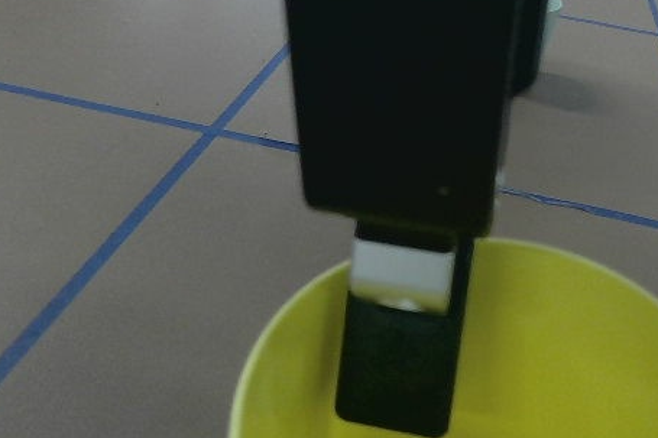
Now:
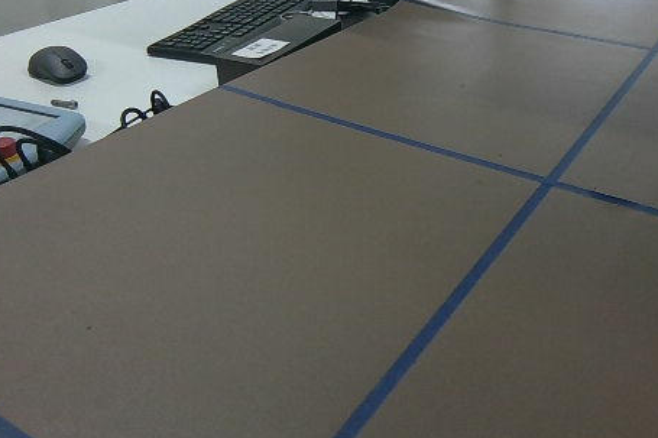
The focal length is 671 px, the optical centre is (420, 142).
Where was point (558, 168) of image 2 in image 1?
[226, 114]
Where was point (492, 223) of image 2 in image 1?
[136, 187]
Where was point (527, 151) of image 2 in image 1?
[192, 96]
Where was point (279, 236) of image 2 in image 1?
out of view
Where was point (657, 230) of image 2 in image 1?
hidden
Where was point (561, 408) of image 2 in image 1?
[187, 402]
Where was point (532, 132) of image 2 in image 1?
[202, 74]
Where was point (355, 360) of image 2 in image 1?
out of view
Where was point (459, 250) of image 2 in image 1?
[87, 226]
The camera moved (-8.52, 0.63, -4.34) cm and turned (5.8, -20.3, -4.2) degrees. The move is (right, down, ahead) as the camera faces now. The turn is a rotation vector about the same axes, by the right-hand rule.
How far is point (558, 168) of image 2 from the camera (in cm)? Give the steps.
Same point in image 1: (226, 114)
Lens distortion: small
Corrected for the turn = (226, 114) rotated by (-5.8, 20.3, 4.2) degrees = (469, 177)
Shift in x = 469 - 558 = -89 px
Pixels from centre = 469 - 420 = 49 px
Depth = (focal length × move right - pixels from centre × move ahead) / shift = (671 × (-8.52) - 49 × (-4.34)) / (-89) = (-5716.92 - (-212.66)) / (-89) = -5504.26 / (-89) = 61.8 cm
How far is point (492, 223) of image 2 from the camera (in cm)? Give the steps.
Same point in image 1: (136, 187)
Lens distortion: small
Corrected for the turn = (136, 187) rotated by (-5.8, 20.3, 4.2) degrees = (383, 239)
Shift in x = 383 - 492 = -109 px
Pixels from centre = 383 - 420 = -37 px
Depth = (focal length × move right - pixels from centre × move ahead) / shift = (671 × (-8.52) - (-37) × (-4.34)) / (-109) = (-5716.92 - 160.58) / (-109) = -5877.5 / (-109) = 53.9 cm
